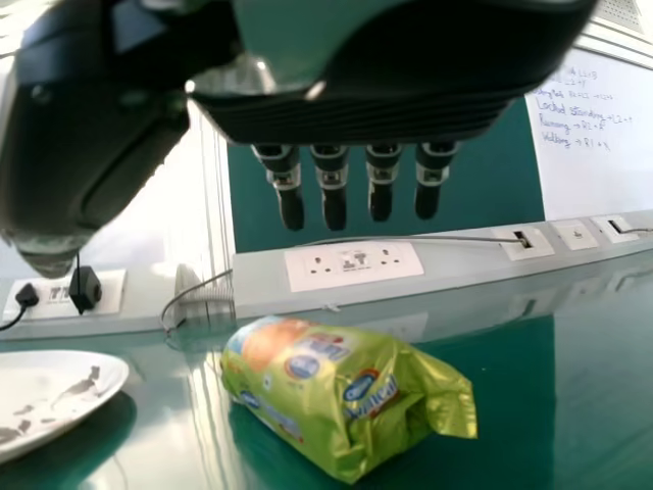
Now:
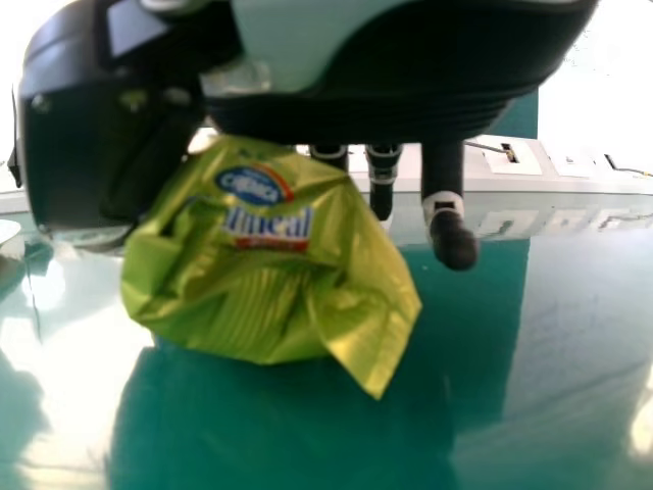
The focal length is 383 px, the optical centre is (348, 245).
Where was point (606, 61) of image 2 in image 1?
[601, 141]
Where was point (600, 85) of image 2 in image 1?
[599, 164]
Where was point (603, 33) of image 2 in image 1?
[594, 114]
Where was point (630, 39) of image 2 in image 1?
[619, 113]
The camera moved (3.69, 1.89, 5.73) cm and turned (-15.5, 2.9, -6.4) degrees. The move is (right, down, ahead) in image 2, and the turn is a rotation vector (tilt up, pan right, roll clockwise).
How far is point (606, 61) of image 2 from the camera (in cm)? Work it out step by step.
Same point in image 1: (601, 141)
Lens distortion: too large to triangulate
Depth by eye ≈ 72.9 cm
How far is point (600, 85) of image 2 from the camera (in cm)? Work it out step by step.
Same point in image 1: (599, 164)
Lens distortion: too large to triangulate
Depth by eye ≈ 74.2 cm
